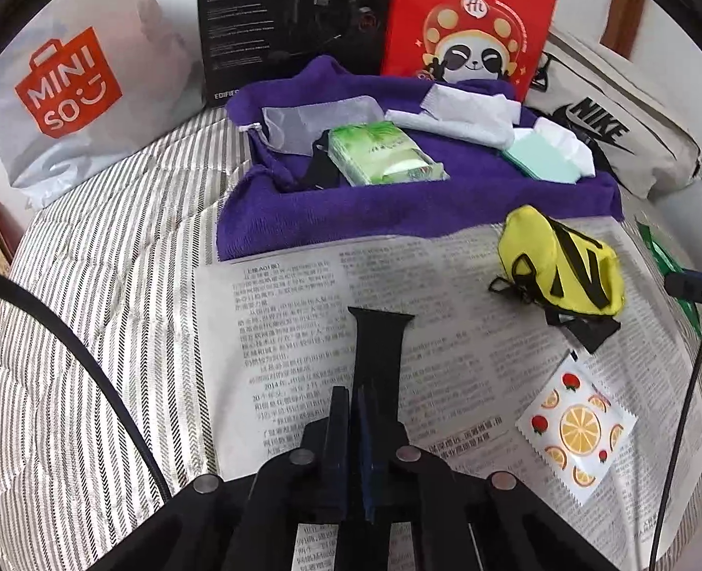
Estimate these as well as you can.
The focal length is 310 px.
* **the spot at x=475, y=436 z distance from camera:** 11.6 cm
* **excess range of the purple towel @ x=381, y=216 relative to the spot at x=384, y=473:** 9.5 cm
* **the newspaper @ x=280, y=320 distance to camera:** 13.9 cm
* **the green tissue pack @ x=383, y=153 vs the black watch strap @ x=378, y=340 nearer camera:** The black watch strap
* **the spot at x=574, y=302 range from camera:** 15.0 cm
